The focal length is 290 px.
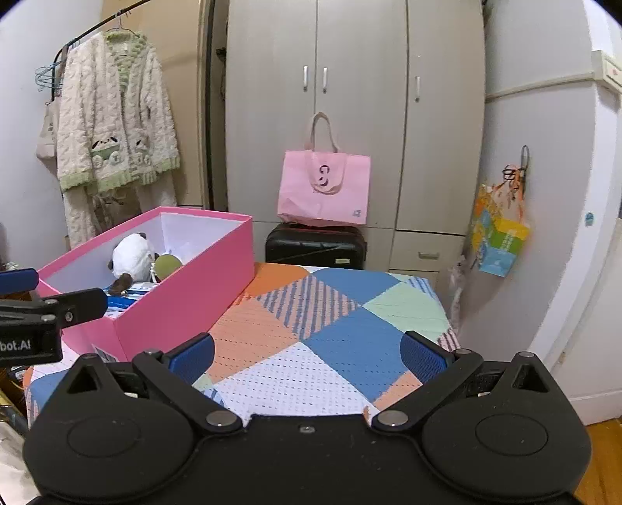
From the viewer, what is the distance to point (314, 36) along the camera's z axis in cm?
80.1

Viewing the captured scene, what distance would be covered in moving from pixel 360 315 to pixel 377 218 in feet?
2.640

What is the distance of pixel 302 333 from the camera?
1.172ft

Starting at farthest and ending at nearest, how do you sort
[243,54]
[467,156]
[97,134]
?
[467,156]
[243,54]
[97,134]

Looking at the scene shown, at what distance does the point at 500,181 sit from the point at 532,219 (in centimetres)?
20.7

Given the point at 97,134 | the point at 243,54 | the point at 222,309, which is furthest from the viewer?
the point at 243,54

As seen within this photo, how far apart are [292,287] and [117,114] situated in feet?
3.018

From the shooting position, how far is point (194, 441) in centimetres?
4.6

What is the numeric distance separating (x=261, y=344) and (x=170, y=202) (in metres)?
1.119

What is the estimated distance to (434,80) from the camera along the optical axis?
2.752 feet

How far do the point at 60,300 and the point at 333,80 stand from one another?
3.522 ft

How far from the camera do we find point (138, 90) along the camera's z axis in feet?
2.699

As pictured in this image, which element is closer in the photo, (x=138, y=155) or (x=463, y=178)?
(x=138, y=155)

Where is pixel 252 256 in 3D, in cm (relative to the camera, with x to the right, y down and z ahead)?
(-8.5, -2.4, 44.7)

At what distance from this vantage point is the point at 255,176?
1071 millimetres

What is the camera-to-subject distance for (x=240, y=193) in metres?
1.107

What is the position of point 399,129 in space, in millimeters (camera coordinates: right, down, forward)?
(346, -531, 949)

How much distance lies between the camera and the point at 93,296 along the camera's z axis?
0.131 m

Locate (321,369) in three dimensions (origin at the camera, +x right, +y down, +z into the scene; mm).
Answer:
(16, 108, 306)

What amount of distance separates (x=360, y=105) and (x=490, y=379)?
107.1 cm

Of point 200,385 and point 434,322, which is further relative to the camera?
point 434,322

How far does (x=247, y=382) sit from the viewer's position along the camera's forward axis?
284 millimetres

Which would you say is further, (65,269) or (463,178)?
(463,178)
